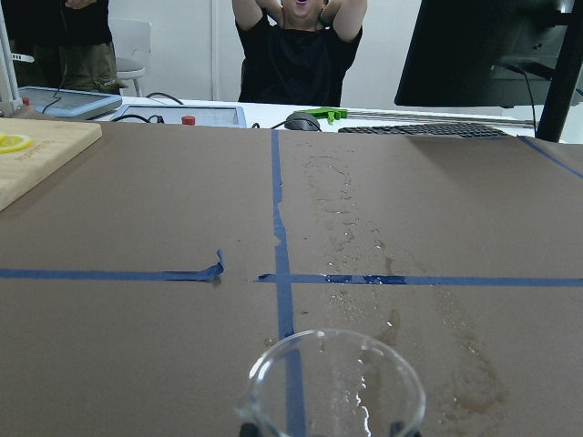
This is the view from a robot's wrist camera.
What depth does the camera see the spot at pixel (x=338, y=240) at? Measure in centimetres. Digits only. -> 35.3
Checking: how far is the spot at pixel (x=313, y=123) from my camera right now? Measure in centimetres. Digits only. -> 103.0
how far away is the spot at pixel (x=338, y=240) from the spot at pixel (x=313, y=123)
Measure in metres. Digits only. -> 0.721
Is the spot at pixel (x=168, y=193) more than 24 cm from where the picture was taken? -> Yep
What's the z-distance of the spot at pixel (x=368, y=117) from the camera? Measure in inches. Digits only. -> 48.1
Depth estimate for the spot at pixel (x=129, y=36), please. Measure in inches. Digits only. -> 83.0
